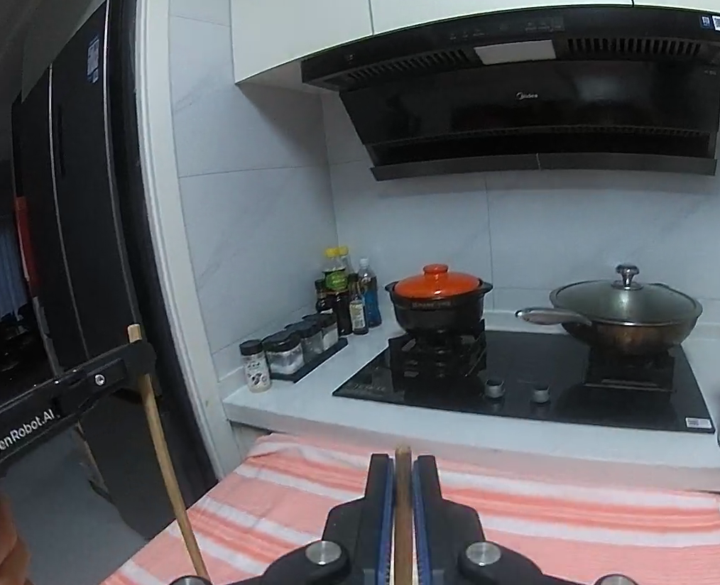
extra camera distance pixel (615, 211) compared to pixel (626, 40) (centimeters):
37.7
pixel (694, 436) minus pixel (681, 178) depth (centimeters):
-33.4
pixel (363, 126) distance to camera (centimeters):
108.3
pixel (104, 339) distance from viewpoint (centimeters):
112.1
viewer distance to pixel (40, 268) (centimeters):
133.9
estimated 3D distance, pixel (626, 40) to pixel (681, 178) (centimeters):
44.8
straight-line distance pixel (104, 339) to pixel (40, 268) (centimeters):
56.7
